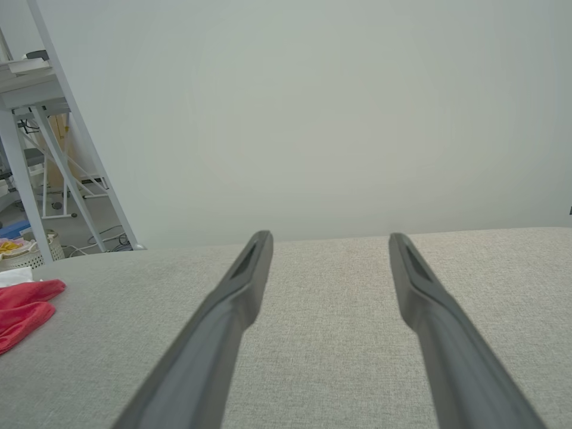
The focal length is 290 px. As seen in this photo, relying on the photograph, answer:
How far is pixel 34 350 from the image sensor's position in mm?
370

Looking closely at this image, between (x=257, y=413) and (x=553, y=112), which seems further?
(x=553, y=112)

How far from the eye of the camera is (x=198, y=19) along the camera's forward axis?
60.6 centimetres

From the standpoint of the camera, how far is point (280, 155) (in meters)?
0.689

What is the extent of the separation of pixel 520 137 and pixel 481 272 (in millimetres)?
383

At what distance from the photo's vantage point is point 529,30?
45.6 cm

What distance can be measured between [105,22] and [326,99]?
51.0 cm

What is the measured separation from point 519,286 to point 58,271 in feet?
2.418

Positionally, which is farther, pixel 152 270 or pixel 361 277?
pixel 152 270

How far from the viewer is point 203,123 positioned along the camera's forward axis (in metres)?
0.704

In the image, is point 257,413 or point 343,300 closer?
point 257,413

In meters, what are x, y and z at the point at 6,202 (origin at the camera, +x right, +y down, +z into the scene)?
(-2.230, -0.093, 2.506)

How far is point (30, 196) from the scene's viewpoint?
1.164 meters

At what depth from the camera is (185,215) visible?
84.3 cm

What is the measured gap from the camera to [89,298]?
1.484ft

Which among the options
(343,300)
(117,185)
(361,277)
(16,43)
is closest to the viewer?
(343,300)

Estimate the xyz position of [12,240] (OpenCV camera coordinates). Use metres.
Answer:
(-1.316, 0.125, 1.516)

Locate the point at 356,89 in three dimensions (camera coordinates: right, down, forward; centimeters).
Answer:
(14.4, -25.4, 58.1)

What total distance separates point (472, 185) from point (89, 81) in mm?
926

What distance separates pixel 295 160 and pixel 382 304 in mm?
441

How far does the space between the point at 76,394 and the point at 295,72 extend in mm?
597

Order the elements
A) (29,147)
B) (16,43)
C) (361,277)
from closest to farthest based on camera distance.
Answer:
(361,277) < (29,147) < (16,43)

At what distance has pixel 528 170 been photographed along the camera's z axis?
557 millimetres
